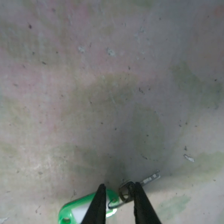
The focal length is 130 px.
**Question:** How far laterally do the gripper fingers have to travel to be aligned with the green tag at pixel (72, 211)?
A) right: 0.03 meters B) left: 0.03 meters
**Answer:** B) left: 0.03 meters

**Question:** How far away from the fingertips is the green-tagged key at pixel (150, 177)?
A) 0.03 meters B) 0.01 meters
**Answer:** A) 0.03 meters

**Question:** camera view, up or down, to get the fingers pointed at the green tag at pixel (72, 211)
A) down B) up
**Answer:** A) down

